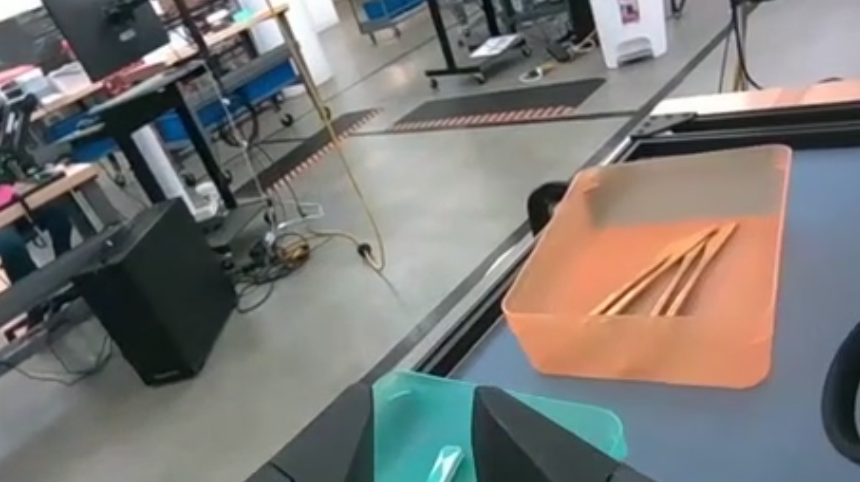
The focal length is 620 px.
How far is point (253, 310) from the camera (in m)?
2.77
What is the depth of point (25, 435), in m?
2.55
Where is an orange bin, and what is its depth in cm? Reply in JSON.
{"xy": [638, 203], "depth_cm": 62.1}
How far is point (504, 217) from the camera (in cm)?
264.3
